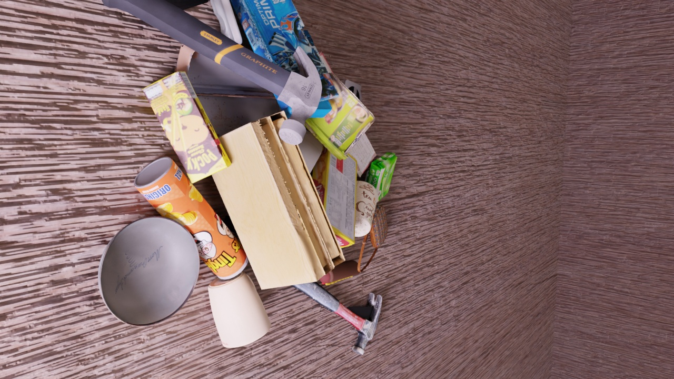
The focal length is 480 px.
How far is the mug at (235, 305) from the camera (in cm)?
81.0
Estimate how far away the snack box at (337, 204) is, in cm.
92.9
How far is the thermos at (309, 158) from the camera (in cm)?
85.4
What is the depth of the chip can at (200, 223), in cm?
73.3
